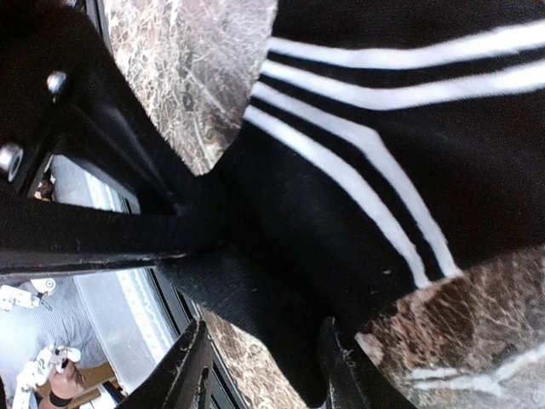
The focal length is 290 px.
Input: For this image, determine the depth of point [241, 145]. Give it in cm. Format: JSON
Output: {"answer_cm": 10.3}
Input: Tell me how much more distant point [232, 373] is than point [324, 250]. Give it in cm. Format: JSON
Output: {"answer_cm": 6.0}
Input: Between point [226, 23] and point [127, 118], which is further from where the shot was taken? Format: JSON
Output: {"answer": "point [226, 23]"}
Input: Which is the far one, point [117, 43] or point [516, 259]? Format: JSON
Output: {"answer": "point [117, 43]"}
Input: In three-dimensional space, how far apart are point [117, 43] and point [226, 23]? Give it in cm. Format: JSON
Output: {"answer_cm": 11.9}
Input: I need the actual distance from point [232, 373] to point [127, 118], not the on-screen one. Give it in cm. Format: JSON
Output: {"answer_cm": 14.5}
